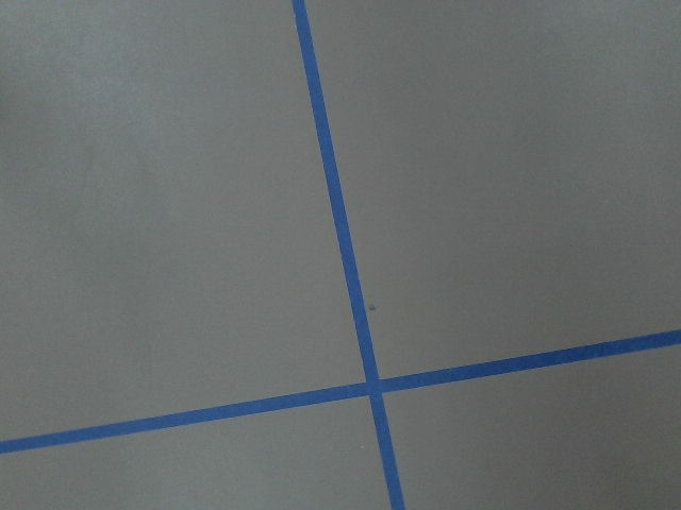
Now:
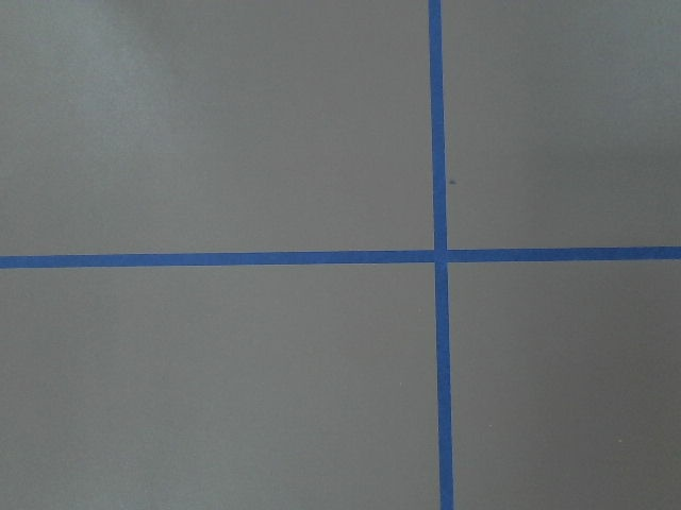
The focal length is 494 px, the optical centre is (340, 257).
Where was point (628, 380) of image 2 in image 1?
[590, 490]
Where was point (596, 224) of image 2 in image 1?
[529, 329]
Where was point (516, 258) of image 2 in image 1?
[451, 378]
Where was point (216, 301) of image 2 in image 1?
[161, 466]
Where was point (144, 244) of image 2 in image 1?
[83, 420]
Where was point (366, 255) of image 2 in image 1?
[299, 398]
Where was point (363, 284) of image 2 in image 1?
[301, 428]
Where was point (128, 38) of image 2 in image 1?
[30, 215]
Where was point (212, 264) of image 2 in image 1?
[150, 429]
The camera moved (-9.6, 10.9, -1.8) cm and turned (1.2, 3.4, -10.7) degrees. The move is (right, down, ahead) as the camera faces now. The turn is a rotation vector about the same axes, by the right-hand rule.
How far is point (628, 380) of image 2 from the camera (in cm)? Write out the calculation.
Match in image 1: (590, 490)
Lens distortion: small
Without the rotation = (590, 490) rotated by (-1.2, -3.4, 10.7) degrees = (510, 536)
Parallax in y = 536 − 380 = 156 px
Pixels from centre = 536 − 257 = 279 px
Depth = (focal length × move down − pixels from centre × move ahead) / parallax = (494 × 10.9 − 279 × (-1.8)) / 156 = (5384.6 − (-502.2)) / 156 = 5886.8 / 156 = 37.7 cm
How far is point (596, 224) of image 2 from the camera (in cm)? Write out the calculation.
Match in image 1: (529, 329)
Lens distortion: small
Without the rotation = (529, 329) rotated by (-1.2, -3.4, 10.7) degrees = (480, 369)
Parallax in y = 369 − 224 = 145 px
Pixels from centre = 369 − 257 = 112 px
Depth = (focal length × move down − pixels from centre × move ahead) / parallax = (494 × 10.9 − 112 × (-1.8)) / 145 = (5384.6 − (-201.6)) / 145 = 5586.2 / 145 = 38.5 cm
